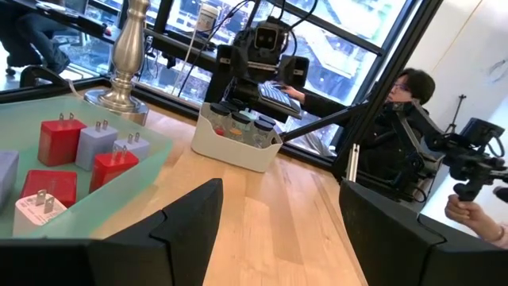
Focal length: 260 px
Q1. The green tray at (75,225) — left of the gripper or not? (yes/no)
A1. yes

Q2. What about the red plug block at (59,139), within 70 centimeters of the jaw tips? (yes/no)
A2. yes

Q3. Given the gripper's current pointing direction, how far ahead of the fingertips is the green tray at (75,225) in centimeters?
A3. 10.4 centimeters

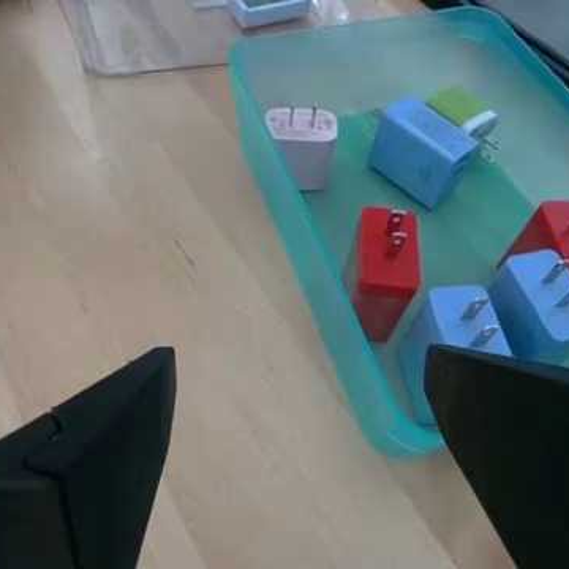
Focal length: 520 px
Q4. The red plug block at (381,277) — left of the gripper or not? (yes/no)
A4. no

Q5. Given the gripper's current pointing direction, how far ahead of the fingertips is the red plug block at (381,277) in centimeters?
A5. 12.6 centimeters

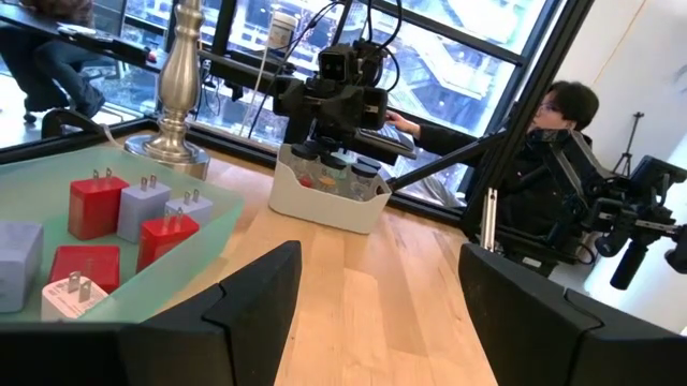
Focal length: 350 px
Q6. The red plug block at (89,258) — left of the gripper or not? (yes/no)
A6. yes

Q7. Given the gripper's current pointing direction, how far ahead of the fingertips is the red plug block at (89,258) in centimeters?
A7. 15.7 centimeters

